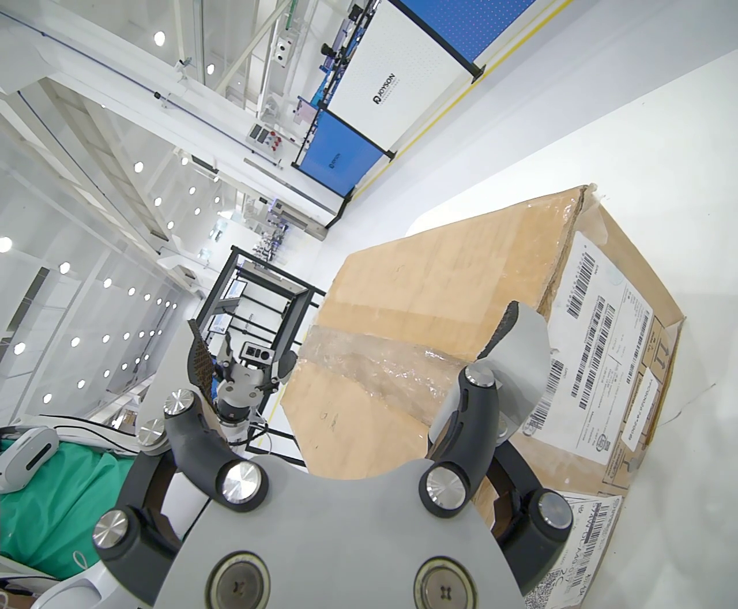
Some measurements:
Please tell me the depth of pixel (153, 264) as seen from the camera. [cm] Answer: About 529.5 centimetres.
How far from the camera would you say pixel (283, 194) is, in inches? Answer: About 177.1 inches.
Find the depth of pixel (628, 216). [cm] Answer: About 25.4 centimetres.
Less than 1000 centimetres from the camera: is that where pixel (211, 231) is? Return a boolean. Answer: True
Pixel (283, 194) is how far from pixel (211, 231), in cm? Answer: About 198.5 centimetres.
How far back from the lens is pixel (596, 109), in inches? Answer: About 46.2 inches.
